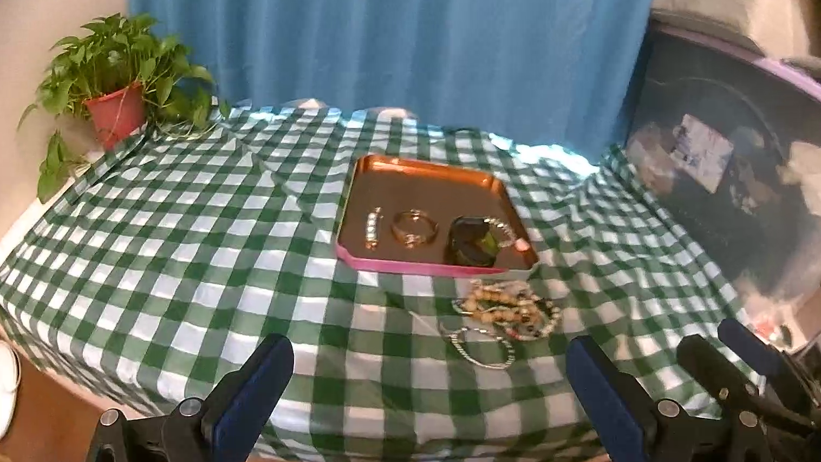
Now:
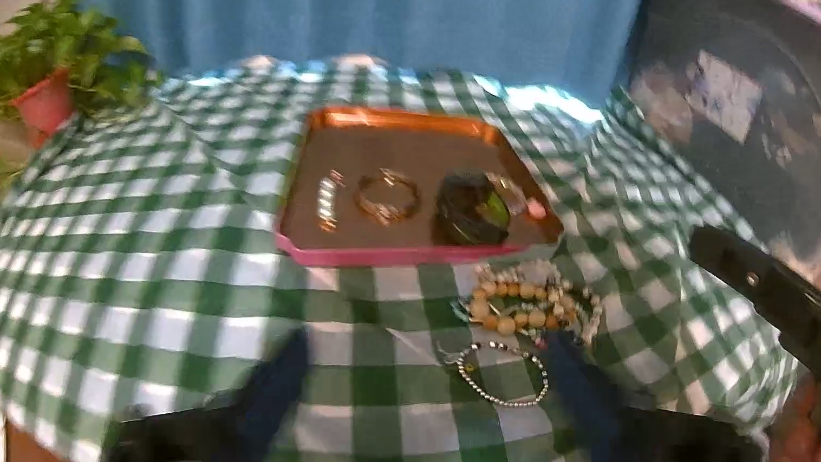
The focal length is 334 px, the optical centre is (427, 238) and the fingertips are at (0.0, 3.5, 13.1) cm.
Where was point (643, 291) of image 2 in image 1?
[598, 308]
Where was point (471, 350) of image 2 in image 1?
[462, 331]
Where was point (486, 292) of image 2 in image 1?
[476, 296]
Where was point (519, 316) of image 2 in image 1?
[496, 313]
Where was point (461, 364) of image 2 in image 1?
[454, 338]
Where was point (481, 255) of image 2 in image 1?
[475, 273]
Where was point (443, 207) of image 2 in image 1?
[453, 238]
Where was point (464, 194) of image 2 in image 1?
[468, 231]
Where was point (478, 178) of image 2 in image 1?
[479, 220]
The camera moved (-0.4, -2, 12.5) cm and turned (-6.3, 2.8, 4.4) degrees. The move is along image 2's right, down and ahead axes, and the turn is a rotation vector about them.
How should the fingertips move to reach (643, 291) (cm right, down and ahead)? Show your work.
In image 1: (598, 308)
Lens distortion: too large to triangulate
Depth ~ 26.5 cm
Right of the camera ~ 20.3 cm
Down from the camera ~ 5.0 cm
From the fingertips = (right, down, depth) - fingertips = (20.3, 5.0, 26.5) - (0.0, 3.5, 13.1) = (20.3, 1.5, 13.4) cm
Between the fingers? no
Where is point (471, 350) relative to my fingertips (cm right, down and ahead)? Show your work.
In image 1: (462, 331)
Lens distortion: small
With the camera's turn undone = (462, 331) rotated by (6.3, -2.8, -4.4) degrees = (450, 290)
Parallax in y = 290 - 350 = -60 px
Pixels from centre = 290 - 238 = 52 px
Depth = (focal length * move down - pixels from centre * move ahead) / parallax = (334 * (-2) - 52 * 12.5) / (-60) = (-668 - 650) / (-60) = -1318 / (-60) = 22.0 cm
Right of the camera ~ 3.0 cm
Down from the camera ~ 7.7 cm
From the fingertips = (right, down, depth) - fingertips = (3.0, 7.7, 22.0) - (0.0, 3.5, 13.1) = (3.0, 4.2, 8.9) cm
Between the fingers? no
